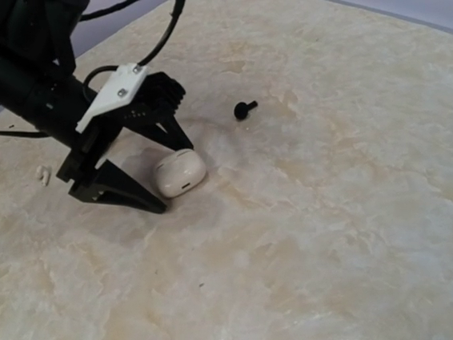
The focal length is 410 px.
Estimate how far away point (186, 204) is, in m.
0.383
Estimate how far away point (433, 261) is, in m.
0.265
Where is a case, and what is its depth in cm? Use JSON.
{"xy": [180, 172], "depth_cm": 38.2}
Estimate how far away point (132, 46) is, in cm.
66.9
